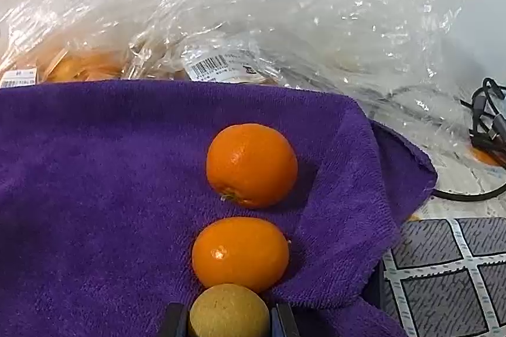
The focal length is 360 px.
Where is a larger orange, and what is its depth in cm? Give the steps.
Location: (249, 161)
Opposite edges: (210, 145), (294, 184)
Apparent size = √((294 - 210)² + (184 - 145)²) = 93 px
Real size ≈ 4.2 cm
Depth = focal length × real size / apparent size = 360 × 4.2 / 93 = 16.3 cm
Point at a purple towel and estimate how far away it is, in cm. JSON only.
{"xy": [83, 195], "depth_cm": 18.6}
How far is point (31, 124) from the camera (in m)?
0.23
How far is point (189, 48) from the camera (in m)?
0.23
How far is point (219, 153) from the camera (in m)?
0.16
